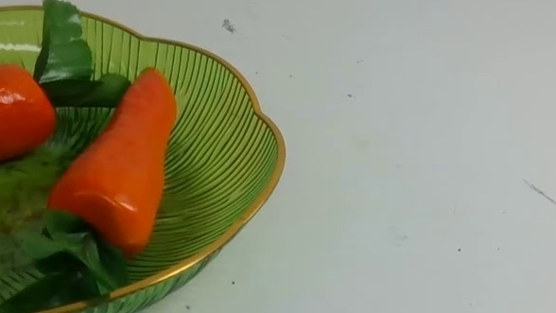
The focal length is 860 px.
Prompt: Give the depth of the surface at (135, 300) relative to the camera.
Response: Its depth is about 30.2 centimeters.

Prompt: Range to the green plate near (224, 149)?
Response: Estimated at 40.7 centimeters.

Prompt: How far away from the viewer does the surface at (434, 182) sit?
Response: Estimated at 44.2 centimeters.

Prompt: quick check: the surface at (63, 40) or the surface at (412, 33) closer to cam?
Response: The surface at (63, 40) sits closer.

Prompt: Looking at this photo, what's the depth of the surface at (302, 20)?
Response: The surface at (302, 20) sits about 60.5 centimeters away.

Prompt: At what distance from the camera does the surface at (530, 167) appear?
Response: Estimated at 46.3 centimeters.

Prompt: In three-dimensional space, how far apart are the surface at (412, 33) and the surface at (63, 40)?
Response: I'd say 26.2 centimeters.

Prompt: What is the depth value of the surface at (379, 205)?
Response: It's 41.9 centimeters away.

